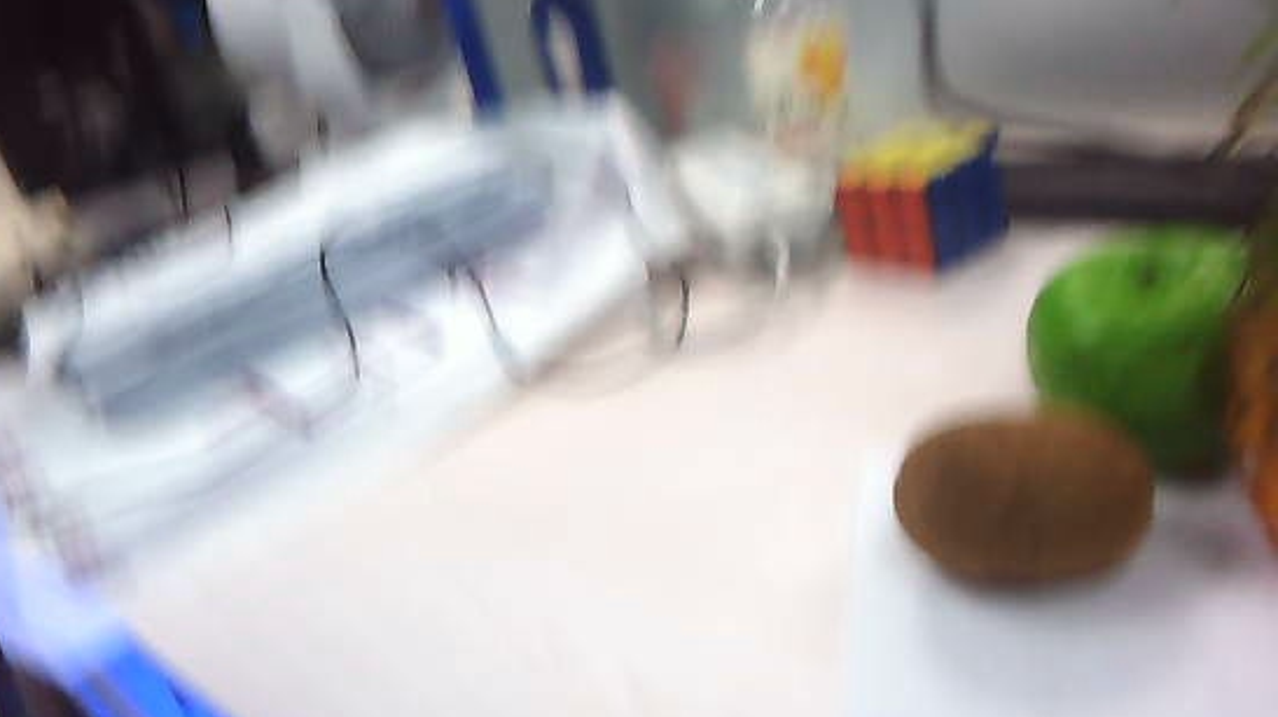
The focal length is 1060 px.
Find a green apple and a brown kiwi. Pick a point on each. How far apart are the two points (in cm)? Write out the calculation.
Green apple: pixel (1129, 323), depth ≈ 32.8 cm
Brown kiwi: pixel (1010, 498), depth ≈ 30.5 cm
Gap in the image plane ≈ 6.9 cm
Depth gap = 32.8 - 30.5 = 2.3 cm
Distance = sqrt(gap in the image plane^2 + depth gap^2) = sqrt(6.9^2 + 2.3^2) = 7.3 cm
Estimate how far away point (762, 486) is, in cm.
41.0
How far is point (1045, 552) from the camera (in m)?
0.307
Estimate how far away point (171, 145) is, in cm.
114.6
